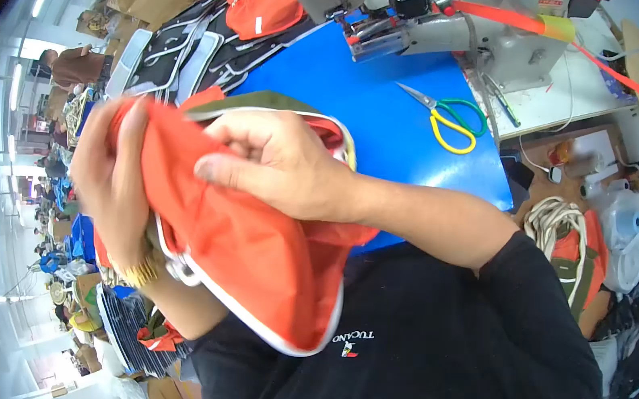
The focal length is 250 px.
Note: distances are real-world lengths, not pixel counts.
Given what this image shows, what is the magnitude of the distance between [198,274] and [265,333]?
0.070 metres

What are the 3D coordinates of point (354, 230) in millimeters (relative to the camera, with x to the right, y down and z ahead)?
(46, 41, 327)

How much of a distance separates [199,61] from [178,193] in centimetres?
66.2

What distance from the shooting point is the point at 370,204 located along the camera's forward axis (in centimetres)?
20.5

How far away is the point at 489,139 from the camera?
0.373 meters

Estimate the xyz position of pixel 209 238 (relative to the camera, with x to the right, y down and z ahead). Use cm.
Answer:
(-8.6, 2.9, 17.8)

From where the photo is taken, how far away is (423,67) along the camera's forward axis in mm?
437

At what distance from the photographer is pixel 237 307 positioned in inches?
6.51

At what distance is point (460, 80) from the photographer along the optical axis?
0.394 meters

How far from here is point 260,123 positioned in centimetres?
16.5

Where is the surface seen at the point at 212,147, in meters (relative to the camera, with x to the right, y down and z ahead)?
(-0.081, -0.041, 0.172)

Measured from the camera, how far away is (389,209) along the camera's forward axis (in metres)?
0.209

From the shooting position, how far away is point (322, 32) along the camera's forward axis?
53.4 cm

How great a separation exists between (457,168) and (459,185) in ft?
0.110

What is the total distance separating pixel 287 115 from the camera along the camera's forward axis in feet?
0.547

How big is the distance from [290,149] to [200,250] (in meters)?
0.107
